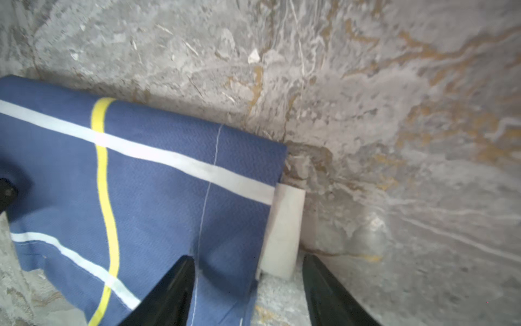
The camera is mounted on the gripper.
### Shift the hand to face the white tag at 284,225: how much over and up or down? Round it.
I'd say 0.02 m to the right and 0.02 m up.

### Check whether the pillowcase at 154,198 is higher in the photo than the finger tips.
Yes.

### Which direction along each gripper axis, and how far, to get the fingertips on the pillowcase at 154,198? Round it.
Estimate: 0.06 m to the left, 0.02 m up and 0.02 m forward.

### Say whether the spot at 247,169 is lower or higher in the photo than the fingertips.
In the photo, the spot at 247,169 appears higher than the fingertips.

